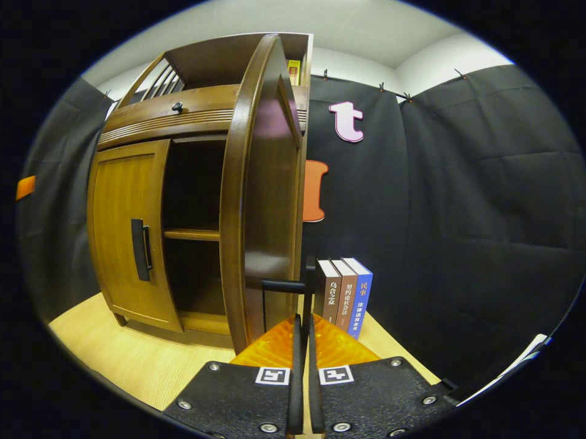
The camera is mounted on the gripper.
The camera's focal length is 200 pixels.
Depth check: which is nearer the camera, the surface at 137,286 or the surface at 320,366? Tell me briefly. Pretty sure it's the surface at 320,366.
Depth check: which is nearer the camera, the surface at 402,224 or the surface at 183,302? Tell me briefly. Pretty sure it's the surface at 183,302.
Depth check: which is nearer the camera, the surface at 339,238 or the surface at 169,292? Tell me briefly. Pretty sure it's the surface at 169,292.
